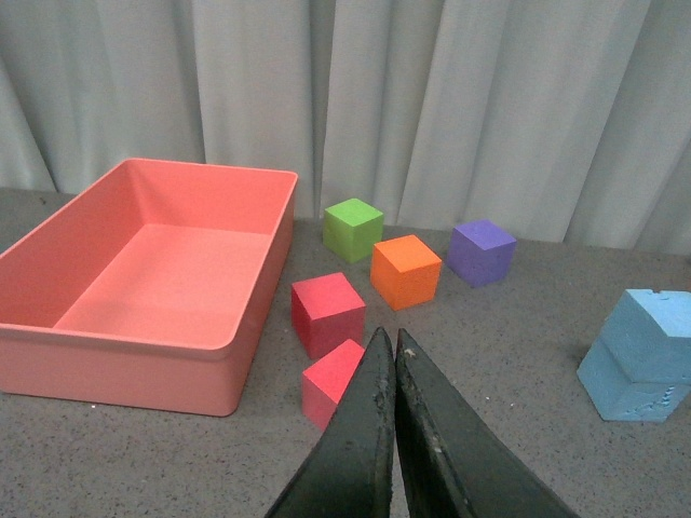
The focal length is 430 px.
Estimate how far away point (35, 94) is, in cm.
64.9
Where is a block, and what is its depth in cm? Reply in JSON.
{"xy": [404, 274], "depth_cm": 49.1}
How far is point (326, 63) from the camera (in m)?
0.574
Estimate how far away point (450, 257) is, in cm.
60.4
